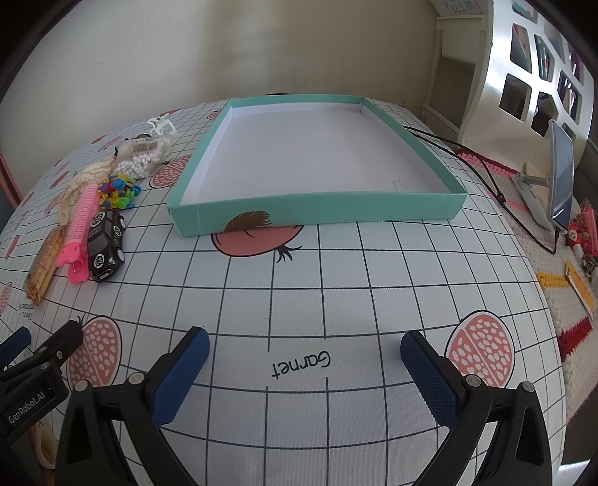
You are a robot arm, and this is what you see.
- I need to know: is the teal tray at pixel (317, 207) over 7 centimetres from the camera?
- Yes
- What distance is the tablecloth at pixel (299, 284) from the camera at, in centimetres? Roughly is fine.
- Maybe 13 centimetres.
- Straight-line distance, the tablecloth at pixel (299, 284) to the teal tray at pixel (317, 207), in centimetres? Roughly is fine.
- It comes to 5 centimetres.
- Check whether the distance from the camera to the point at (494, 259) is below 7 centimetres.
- No
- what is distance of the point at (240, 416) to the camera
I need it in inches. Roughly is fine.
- It's roughly 4 inches from the lens.
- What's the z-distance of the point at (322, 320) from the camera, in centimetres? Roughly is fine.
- Around 12 centimetres.
